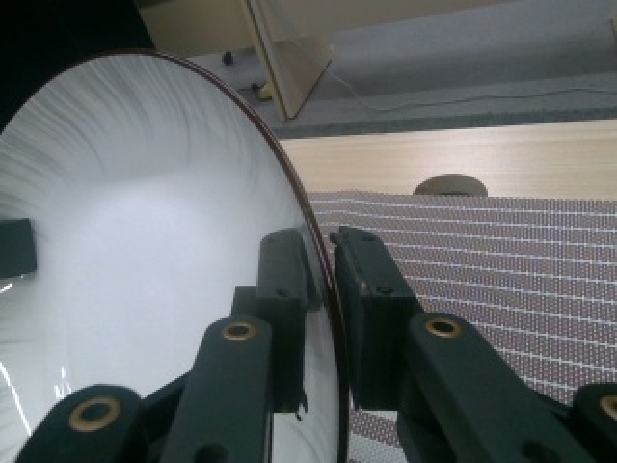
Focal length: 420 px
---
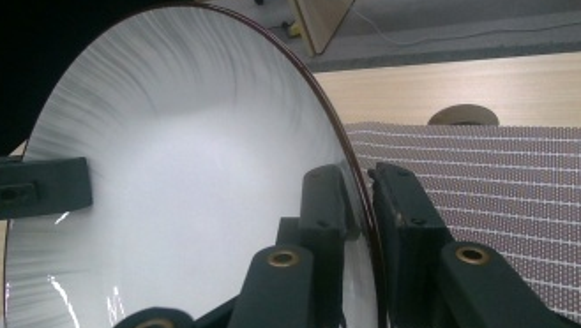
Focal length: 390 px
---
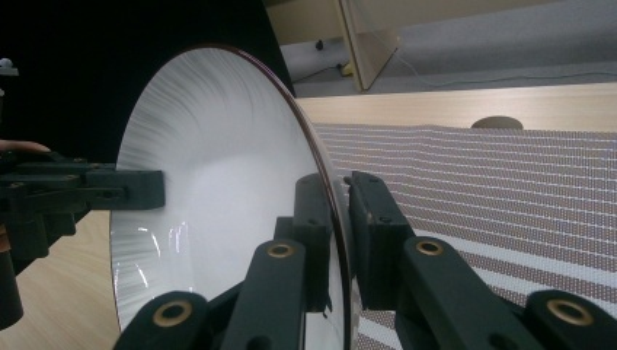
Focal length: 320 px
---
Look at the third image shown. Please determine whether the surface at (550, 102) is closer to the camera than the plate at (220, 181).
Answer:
no
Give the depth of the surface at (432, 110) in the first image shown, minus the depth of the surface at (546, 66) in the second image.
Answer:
137 centimeters
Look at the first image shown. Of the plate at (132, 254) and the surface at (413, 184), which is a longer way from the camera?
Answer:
the surface at (413, 184)
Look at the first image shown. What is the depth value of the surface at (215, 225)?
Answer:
around 14 centimeters
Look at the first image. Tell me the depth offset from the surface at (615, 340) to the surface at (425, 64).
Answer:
around 171 centimeters
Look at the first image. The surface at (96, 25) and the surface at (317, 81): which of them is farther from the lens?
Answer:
the surface at (317, 81)
